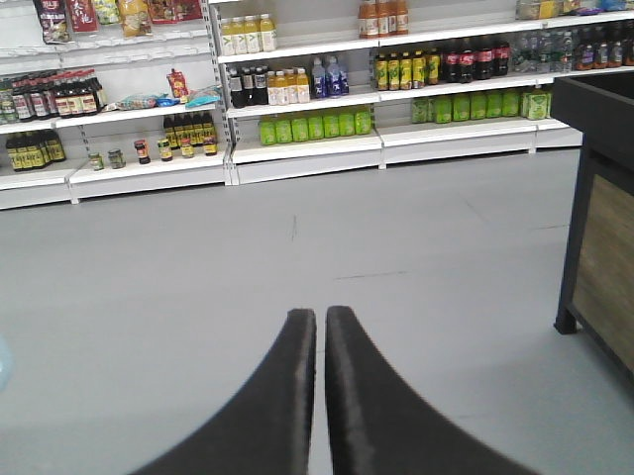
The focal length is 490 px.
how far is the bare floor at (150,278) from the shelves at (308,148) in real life 1.292 m.
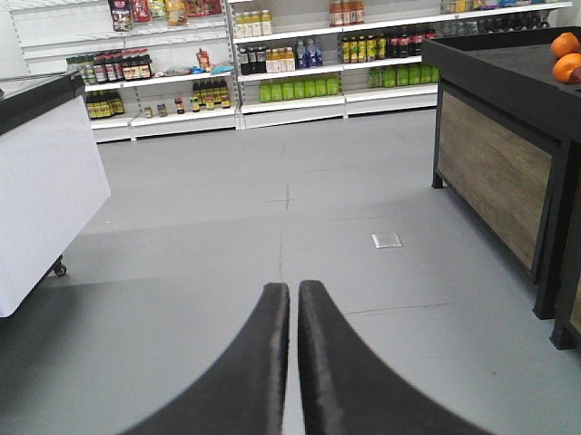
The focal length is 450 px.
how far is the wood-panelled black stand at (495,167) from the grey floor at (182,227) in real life 1.472 m.
